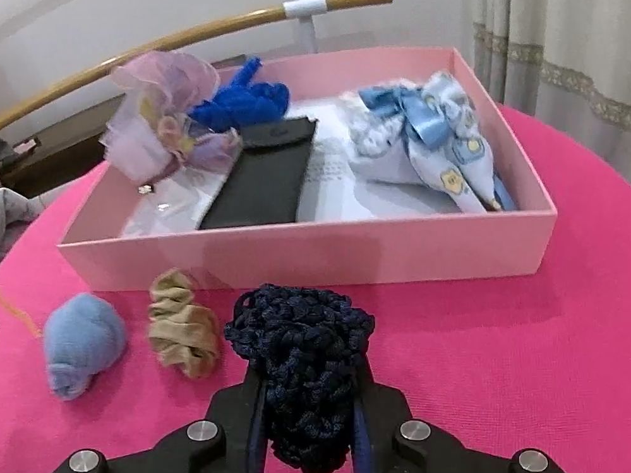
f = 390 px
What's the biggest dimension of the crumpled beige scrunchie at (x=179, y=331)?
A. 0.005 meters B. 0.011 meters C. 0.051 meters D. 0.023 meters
C
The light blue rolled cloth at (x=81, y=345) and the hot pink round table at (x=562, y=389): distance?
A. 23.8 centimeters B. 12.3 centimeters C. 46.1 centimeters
A
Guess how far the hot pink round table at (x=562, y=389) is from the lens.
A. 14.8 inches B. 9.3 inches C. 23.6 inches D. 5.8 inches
D
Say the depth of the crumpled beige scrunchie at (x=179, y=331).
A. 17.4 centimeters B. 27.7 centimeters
A
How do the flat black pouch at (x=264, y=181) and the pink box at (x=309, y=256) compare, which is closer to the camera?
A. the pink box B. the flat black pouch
A
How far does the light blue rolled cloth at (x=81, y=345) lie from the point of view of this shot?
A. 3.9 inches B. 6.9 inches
B
